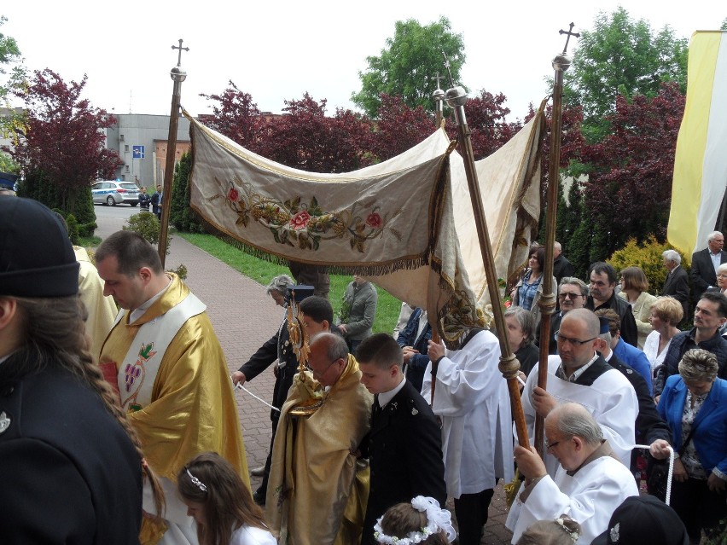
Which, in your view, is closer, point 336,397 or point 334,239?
point 334,239

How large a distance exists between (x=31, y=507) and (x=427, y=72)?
136ft

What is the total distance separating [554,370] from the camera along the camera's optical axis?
14.0ft

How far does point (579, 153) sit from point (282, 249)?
41.7 feet

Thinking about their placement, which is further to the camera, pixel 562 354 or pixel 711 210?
pixel 711 210

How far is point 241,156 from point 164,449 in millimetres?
1634

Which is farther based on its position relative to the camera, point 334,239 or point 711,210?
point 711,210

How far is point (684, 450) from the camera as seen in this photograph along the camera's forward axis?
188 inches

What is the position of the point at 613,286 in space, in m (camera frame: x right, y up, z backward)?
(2.48, -0.14, -6.56)

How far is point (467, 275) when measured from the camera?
3.28 meters

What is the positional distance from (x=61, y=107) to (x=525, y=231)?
23.6 metres

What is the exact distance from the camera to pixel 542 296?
3.41 metres

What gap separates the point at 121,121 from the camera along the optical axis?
56.3 m

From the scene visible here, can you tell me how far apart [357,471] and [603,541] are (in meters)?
1.87

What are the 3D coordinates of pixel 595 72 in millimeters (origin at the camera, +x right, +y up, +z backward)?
(11111, 9618, -31703)

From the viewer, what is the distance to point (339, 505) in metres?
3.96

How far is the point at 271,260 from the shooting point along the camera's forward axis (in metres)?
3.70

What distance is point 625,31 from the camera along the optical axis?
31.6 m

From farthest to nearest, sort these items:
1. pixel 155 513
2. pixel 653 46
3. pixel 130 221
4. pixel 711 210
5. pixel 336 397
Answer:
pixel 653 46, pixel 711 210, pixel 130 221, pixel 336 397, pixel 155 513

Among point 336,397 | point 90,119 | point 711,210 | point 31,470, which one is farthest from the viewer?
point 90,119

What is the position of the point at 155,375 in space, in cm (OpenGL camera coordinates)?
(-109, -54, -347)

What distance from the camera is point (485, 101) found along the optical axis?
14078 mm

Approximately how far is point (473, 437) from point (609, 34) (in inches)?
1230
